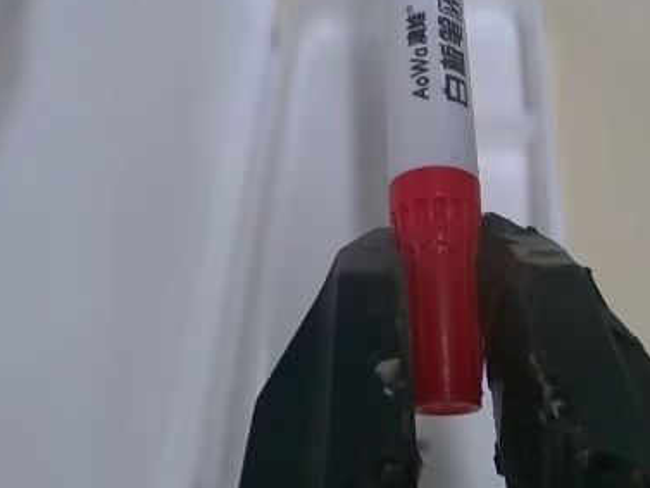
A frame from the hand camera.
- Say the depth of the surface at (185, 121).
- About 18.6 cm.
- How far away does the surface at (352, 11) sit from the point where this was shot?
- About 22.8 cm.
- Of the surface at (469, 235) and the surface at (266, 50), which lies nearer to the camera?
- The surface at (469, 235).
- How far is the surface at (545, 178) from me, looking through this camera?
- About 19.0 cm.
- In terms of distance from the camera, does the surface at (535, 6) exceed the surface at (481, 375)?
- Yes.
